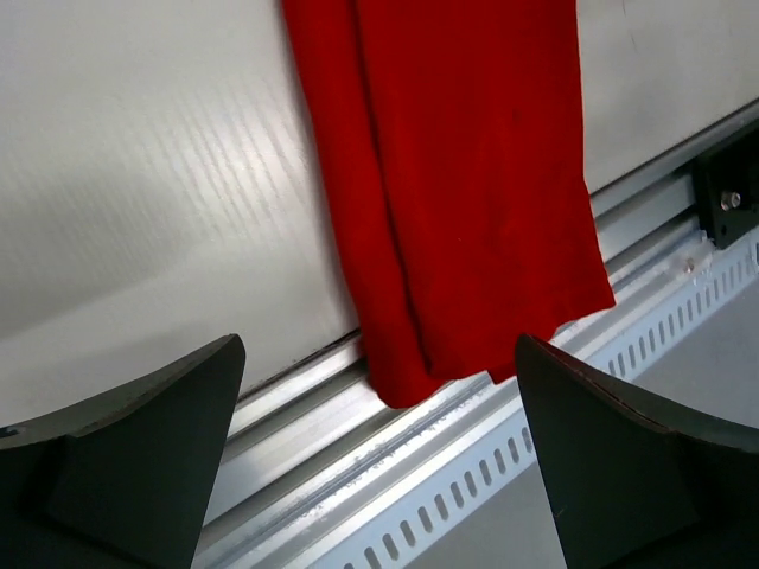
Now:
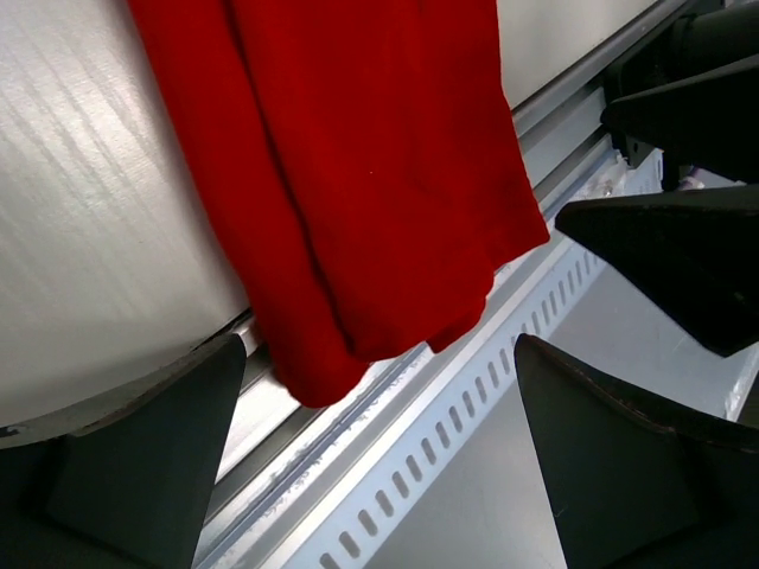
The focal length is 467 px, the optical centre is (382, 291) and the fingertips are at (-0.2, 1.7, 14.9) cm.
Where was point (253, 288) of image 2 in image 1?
[362, 313]
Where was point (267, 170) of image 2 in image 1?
[383, 229]
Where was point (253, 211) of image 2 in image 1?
[369, 258]
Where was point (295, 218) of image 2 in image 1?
[399, 266]
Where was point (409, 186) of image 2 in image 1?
[489, 252]
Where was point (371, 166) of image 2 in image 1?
[460, 231]
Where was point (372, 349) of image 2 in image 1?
[444, 371]
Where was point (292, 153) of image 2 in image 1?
[402, 219]
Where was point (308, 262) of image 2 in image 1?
[404, 299]
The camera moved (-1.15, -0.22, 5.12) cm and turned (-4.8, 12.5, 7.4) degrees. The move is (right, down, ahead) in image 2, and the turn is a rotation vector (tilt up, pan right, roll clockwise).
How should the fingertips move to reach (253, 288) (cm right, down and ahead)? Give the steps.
Same point in image 1: (362, 313)
Lens distortion: small
Corrected for the turn = (362, 313) rotated by (4.8, -12.5, -7.4) degrees = (258, 283)
Disparity in x = 258 - 253 = 5 px, too small to triangulate
Depth by eye: about 14.5 cm
Right of the camera = (x - centre x) * depth / focal length = (253 - 382) * 14.5 / 467 = -4.0 cm
Down from the camera = (y - centre y) * depth / focal length = (288 - 291) * 14.5 / 467 = -0.1 cm
Offset = (right, down, depth) - fingertips = (-4.0, -0.1, 14.5) - (-0.2, 1.7, 14.9) = (-3.8, -1.8, -0.4) cm
Between the fingers? maybe
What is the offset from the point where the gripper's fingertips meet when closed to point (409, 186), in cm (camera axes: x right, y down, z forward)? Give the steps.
Same point in image 1: (489, 252)
Lens distortion: small
Corrected for the turn = (489, 252) rotated by (4.8, -12.5, -7.4) degrees = (378, 207)
Disparity in x = 378 - 409 = -31 px
Pixels from centre = 378 - 382 = -4 px
Depth = (focal length * move right - pixels from centre * move ahead) / disparity = (467 * (-1.15) - (-4) * 5.12) / (-31) = (-537.05 - (-20.48)) / (-31) = -516.57 / (-31) = 16.7 cm
Right of the camera = (x - centre x) * depth / focal length = (409 - 382) * 16.7 / 467 = 1.0 cm
Down from the camera = (y - centre y) * depth / focal length = (186 - 291) * 16.7 / 467 = -3.8 cm
Offset = (right, down, depth) - fingertips = (1.0, -3.8, 16.7) - (-0.2, 1.7, 14.9) = (1.2, -5.5, 1.8) cm
Between the fingers? no
